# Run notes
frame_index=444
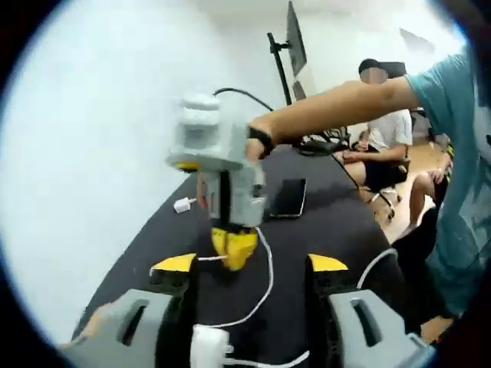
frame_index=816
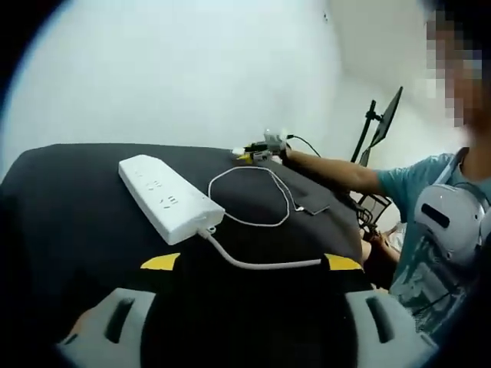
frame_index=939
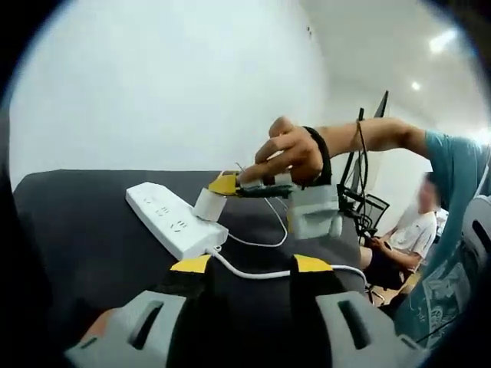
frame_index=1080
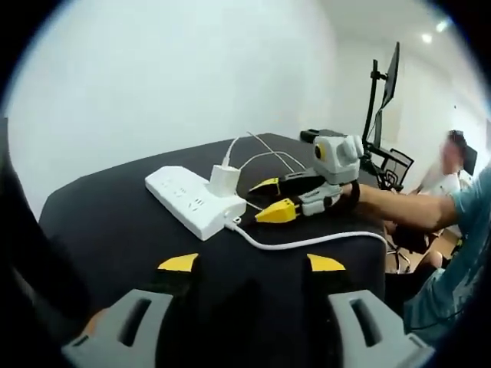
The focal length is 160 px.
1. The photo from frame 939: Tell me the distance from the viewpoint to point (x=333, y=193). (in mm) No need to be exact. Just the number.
174
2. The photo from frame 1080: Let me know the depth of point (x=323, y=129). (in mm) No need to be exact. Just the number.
1811
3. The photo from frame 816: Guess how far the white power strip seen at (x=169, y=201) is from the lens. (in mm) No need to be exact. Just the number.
192
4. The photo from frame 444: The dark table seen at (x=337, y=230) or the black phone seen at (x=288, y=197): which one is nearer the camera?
dark table
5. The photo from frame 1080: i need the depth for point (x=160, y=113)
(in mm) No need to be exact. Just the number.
451
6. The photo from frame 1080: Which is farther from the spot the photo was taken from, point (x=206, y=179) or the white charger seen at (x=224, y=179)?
point (x=206, y=179)
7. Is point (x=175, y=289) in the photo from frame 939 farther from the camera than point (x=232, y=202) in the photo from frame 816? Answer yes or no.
no
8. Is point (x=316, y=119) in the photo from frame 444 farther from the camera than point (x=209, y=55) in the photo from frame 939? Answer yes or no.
no
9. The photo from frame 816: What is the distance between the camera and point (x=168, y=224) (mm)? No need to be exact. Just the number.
162
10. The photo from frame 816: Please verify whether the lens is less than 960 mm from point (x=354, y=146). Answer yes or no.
no
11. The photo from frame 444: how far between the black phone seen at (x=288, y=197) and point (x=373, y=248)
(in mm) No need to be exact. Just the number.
250
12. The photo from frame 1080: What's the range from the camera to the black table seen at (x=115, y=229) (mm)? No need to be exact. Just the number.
194
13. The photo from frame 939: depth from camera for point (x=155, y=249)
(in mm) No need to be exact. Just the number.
189
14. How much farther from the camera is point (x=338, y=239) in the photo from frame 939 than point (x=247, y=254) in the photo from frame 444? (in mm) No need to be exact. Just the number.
220
